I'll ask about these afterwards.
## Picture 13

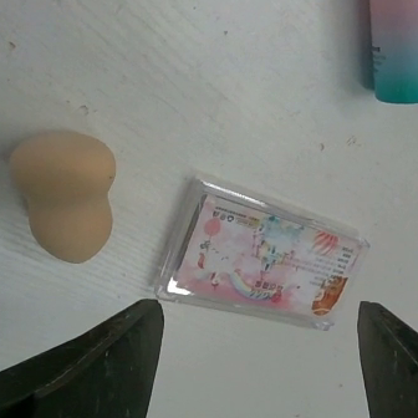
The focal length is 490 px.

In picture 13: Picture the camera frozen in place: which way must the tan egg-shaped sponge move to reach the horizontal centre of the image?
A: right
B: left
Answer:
A
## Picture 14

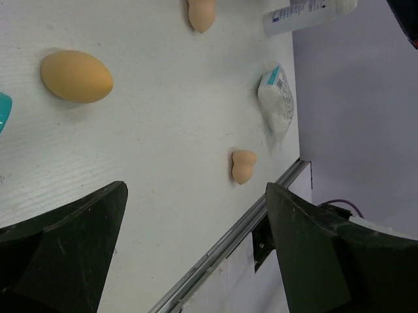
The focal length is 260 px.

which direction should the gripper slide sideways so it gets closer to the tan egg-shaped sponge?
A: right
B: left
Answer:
B
